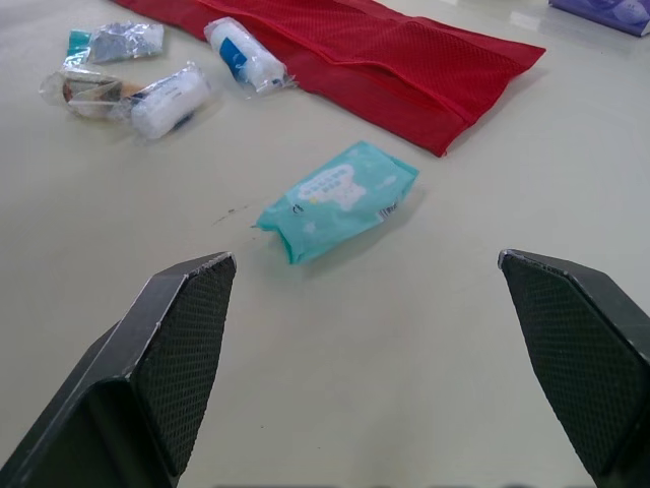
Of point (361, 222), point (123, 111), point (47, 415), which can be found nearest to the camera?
point (47, 415)

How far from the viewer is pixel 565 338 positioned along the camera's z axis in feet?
0.243

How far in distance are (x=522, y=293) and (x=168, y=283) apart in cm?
7.8

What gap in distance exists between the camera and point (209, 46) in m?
0.402

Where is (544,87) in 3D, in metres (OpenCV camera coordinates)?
(0.204, -0.145, 0.368)

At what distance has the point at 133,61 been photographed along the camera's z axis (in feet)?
1.250

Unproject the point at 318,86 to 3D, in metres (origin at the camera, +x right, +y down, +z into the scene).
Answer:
(-0.007, -0.135, 0.341)

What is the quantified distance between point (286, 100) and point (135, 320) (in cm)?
30.2

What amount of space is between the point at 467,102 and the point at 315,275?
8.39 inches

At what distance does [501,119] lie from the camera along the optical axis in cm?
32.8

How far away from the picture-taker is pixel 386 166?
0.238 meters

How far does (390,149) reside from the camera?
0.958 feet

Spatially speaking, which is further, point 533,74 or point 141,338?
point 533,74

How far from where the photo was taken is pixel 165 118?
285mm

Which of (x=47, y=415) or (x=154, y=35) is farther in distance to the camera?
(x=154, y=35)

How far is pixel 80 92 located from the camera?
0.303 metres

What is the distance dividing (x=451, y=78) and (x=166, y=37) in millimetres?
296
